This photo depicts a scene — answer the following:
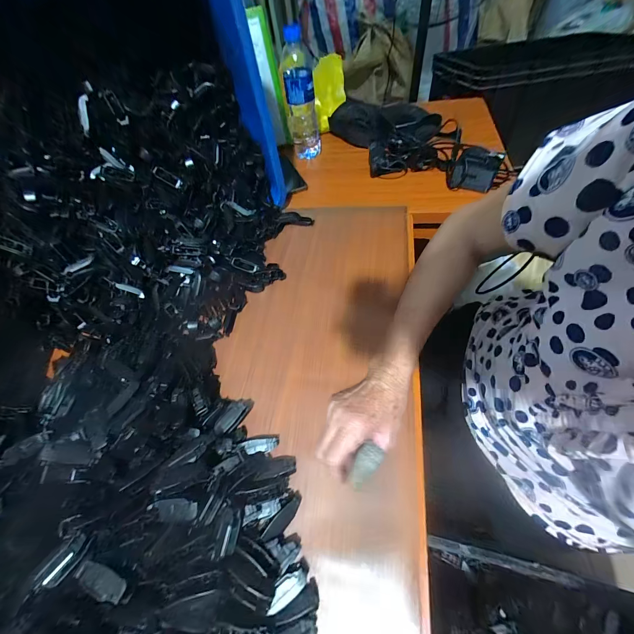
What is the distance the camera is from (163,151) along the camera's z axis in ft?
1.543

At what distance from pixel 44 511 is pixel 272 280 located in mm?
379

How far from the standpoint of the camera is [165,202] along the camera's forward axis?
0.486m

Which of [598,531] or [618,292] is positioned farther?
[598,531]

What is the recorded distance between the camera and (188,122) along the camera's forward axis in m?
0.504

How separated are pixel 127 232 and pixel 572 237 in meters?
0.589

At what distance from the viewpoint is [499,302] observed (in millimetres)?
472

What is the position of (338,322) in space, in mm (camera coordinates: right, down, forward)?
(33, 9, 438)

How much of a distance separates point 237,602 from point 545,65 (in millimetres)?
1484

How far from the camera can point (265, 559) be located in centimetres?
26.4

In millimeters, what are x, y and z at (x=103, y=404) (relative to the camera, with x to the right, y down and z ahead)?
(-252, 103, 328)

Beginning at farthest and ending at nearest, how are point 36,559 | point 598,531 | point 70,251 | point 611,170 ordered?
1. point 70,251
2. point 598,531
3. point 36,559
4. point 611,170

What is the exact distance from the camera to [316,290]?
47.0 cm

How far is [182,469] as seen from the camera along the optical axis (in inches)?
10.97

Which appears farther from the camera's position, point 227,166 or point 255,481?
point 227,166

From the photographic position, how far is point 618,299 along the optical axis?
214mm

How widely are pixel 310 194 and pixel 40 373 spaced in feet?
1.938

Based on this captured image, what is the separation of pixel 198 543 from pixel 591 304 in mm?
402

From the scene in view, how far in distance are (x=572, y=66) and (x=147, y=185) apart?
1351 millimetres

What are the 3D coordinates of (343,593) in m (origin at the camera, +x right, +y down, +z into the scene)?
(0.025, 0.264, 0.266)

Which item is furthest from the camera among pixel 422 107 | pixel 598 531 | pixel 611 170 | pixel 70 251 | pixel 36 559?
pixel 422 107

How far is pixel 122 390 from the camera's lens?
344 millimetres

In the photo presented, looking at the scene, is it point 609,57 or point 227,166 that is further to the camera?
point 609,57
